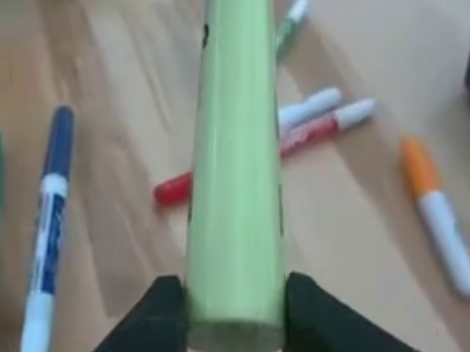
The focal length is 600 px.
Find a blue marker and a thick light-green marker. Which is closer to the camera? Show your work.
Blue marker: pixel (56, 170), depth ≈ 26.4 cm
Thick light-green marker: pixel (236, 234), depth ≈ 10.1 cm
Compare the depths: 10.1 < 26.4
Closer to the camera: thick light-green marker
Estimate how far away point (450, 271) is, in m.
0.251
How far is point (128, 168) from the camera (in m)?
0.281
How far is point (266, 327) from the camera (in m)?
0.094
